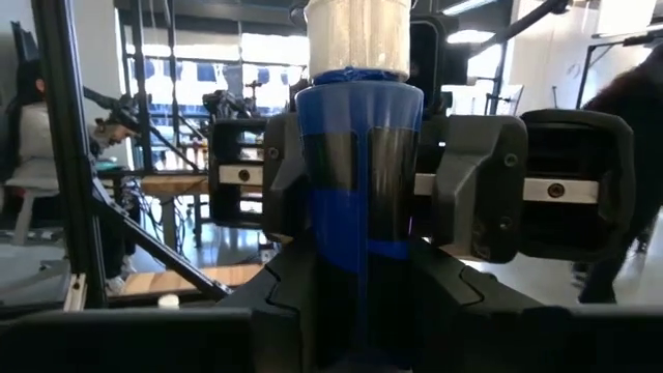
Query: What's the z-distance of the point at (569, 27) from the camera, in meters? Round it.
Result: 3.86 meters or so.
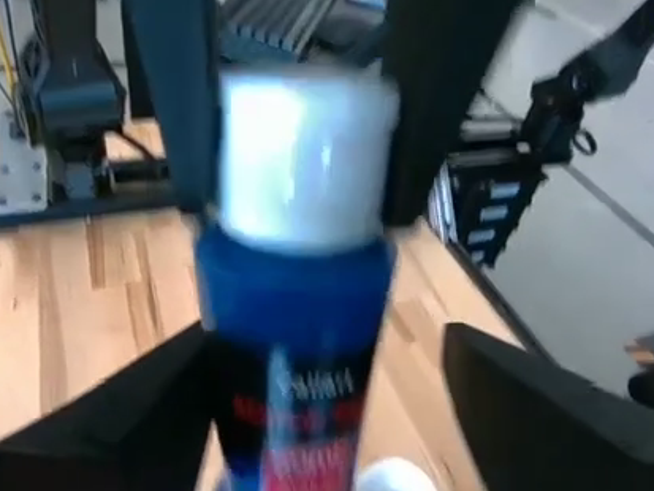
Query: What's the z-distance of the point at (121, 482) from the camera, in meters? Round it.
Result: 0.05 meters or so.
